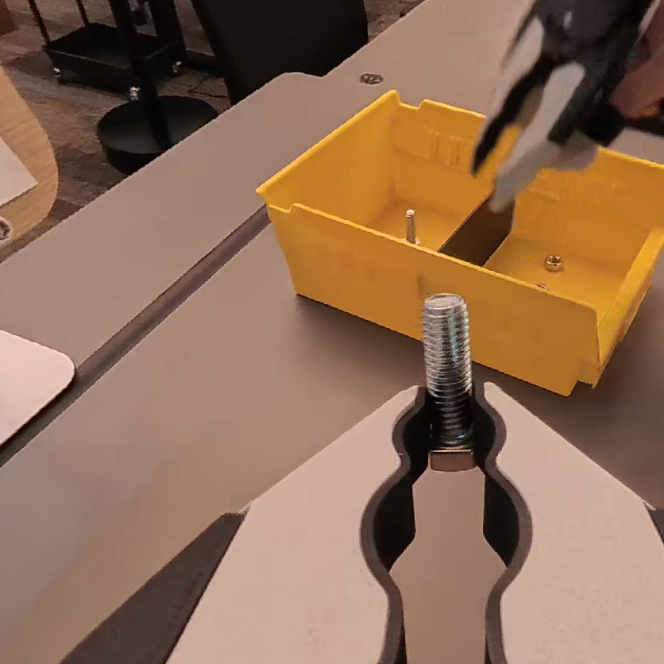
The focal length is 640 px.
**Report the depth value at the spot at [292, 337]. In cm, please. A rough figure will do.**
Roughly 57 cm.

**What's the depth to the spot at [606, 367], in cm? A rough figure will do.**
Looks like 48 cm.

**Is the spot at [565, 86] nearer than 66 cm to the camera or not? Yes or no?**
Yes

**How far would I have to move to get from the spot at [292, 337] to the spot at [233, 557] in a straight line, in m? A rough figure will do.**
Just about 0.48 m.

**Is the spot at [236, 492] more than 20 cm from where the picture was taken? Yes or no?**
Yes

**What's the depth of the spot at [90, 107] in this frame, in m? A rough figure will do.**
I'd estimate 2.59 m.

